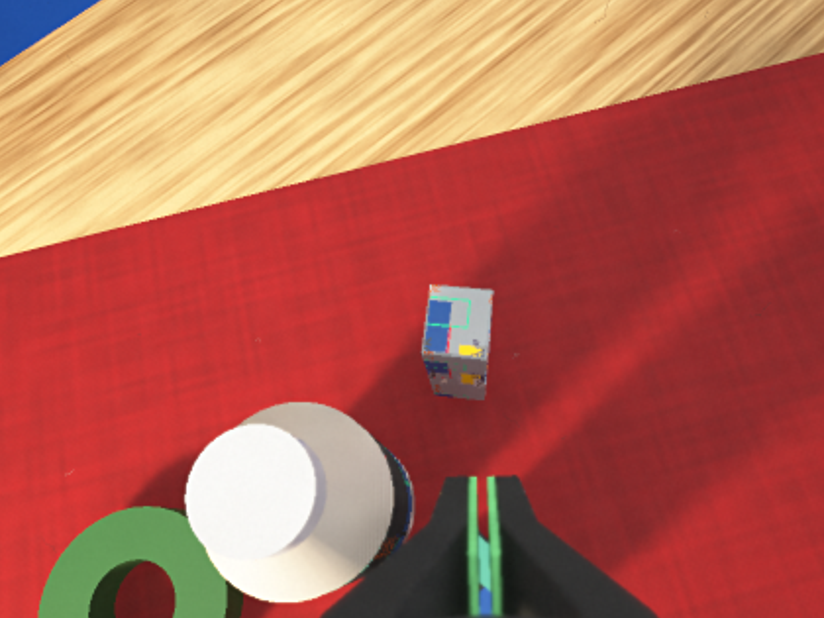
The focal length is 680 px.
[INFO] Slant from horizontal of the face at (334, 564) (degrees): 61
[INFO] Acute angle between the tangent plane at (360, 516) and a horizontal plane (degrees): 61
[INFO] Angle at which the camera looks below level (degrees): 72
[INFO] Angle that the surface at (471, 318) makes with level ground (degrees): 0
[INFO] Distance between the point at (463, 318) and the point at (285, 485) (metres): 0.08
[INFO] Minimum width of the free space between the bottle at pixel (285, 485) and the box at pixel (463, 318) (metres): 0.03
